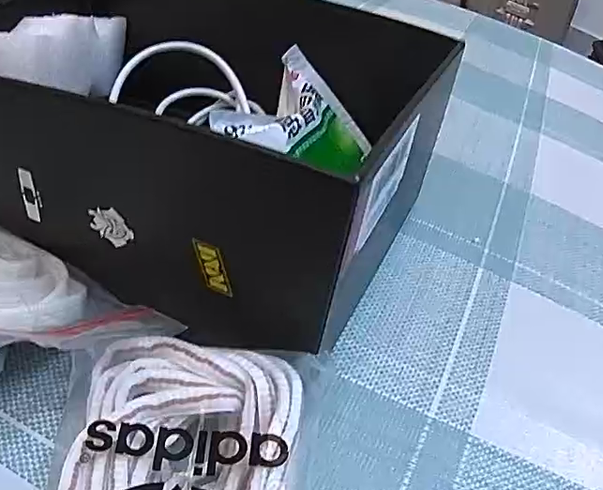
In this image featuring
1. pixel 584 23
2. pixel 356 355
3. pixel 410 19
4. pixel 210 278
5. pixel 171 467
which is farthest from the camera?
pixel 584 23

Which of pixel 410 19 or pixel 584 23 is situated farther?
pixel 584 23

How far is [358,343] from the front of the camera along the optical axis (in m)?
0.180

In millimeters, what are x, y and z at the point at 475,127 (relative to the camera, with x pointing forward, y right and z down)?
(310, 97, -69)

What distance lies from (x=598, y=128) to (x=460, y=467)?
0.980 feet

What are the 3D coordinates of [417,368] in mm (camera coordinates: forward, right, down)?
(175, 37, 38)

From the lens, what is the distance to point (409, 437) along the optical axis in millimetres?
155

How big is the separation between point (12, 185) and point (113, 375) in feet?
0.239

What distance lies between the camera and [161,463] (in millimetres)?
114

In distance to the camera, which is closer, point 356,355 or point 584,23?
point 356,355

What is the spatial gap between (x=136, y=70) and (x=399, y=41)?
12.7cm

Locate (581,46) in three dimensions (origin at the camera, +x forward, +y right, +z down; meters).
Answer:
(1.979, 1.080, -0.825)

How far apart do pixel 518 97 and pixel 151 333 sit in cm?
30.7

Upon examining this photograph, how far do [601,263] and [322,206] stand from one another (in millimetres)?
175

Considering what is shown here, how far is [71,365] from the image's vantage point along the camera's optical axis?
15.7 cm

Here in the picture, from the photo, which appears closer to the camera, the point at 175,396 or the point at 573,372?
the point at 175,396

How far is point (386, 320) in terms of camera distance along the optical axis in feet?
0.618

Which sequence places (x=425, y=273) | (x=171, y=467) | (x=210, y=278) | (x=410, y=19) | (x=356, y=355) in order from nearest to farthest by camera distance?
(x=171, y=467) → (x=210, y=278) → (x=356, y=355) → (x=425, y=273) → (x=410, y=19)

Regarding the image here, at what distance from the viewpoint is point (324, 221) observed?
0.400ft

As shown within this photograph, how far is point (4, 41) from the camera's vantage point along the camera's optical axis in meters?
0.171

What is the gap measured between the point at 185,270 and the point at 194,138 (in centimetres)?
4.1

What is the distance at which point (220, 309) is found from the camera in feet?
0.502

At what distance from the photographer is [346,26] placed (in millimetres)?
211
